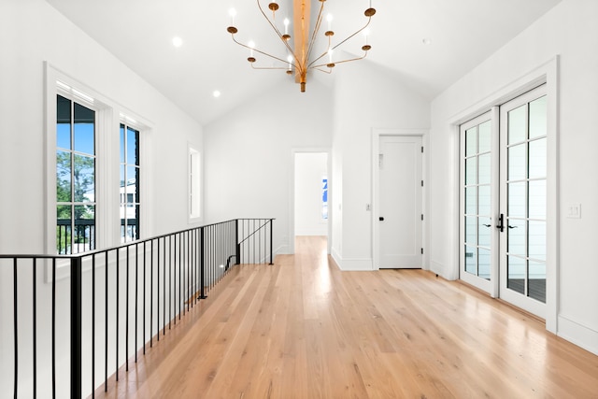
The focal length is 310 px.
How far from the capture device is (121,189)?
3.90 meters

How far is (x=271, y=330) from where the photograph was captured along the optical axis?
8.83 feet

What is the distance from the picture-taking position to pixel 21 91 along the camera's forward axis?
2227 millimetres

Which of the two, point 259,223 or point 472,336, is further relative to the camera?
point 259,223

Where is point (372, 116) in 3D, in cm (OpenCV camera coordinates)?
(120, -136, 506)

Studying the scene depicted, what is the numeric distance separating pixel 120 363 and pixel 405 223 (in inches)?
172

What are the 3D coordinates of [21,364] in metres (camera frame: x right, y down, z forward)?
(-1.98, 1.18, 2.20)

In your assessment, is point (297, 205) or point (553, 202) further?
point (297, 205)

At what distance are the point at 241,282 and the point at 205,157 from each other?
11.1ft

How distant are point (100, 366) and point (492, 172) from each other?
15.7ft

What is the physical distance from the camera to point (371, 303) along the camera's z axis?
3.43 meters

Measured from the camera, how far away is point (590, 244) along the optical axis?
233 cm

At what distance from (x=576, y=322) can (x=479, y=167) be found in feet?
6.86

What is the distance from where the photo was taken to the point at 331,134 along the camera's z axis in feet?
21.6

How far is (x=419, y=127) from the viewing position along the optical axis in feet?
16.7

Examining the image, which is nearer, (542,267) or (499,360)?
(499,360)

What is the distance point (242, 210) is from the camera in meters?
6.69

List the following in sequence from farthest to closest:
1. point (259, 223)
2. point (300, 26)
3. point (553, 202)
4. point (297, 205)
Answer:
point (297, 205) > point (259, 223) > point (300, 26) > point (553, 202)

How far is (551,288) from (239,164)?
5.51 m

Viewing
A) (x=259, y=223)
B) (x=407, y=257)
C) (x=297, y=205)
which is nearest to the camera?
(x=407, y=257)

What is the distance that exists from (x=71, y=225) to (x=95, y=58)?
1.67 meters

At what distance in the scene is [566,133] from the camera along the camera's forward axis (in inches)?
100

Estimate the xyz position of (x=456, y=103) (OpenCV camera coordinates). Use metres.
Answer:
(2.18, -1.33, 4.27)
